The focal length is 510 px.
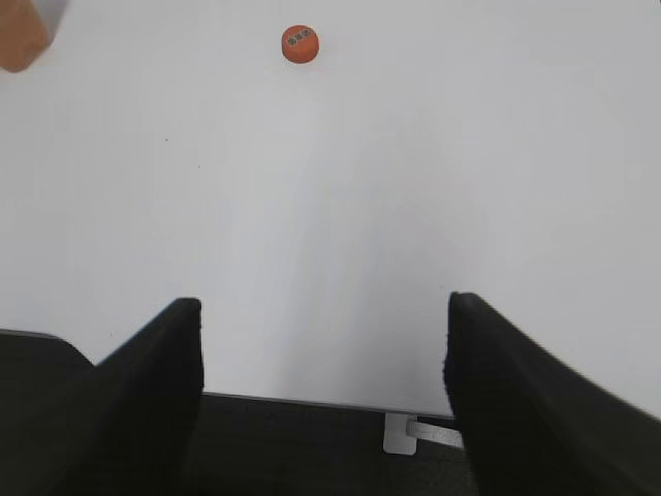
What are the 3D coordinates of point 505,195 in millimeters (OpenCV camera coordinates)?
(123, -24, 363)

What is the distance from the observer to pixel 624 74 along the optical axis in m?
0.415

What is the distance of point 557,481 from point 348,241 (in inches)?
10.88

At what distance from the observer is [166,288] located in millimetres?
323

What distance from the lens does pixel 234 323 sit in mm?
316

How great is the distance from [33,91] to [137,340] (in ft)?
1.182

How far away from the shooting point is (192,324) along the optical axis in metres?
0.107

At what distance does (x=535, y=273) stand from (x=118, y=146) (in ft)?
0.994

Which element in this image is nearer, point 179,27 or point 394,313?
point 394,313

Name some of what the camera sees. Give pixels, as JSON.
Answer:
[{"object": "small metal bracket", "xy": [413, 435]}]

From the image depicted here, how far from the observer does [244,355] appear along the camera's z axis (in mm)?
309

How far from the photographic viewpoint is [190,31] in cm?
41.0

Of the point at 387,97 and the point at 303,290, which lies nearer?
the point at 303,290

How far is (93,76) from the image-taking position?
0.387 metres

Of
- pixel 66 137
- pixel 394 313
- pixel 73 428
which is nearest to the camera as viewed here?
pixel 73 428

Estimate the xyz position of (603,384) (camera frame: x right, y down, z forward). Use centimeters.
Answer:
(16.6, 9.5, 31.3)

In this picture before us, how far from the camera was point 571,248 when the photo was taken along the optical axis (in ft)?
1.146

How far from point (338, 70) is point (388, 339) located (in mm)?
214
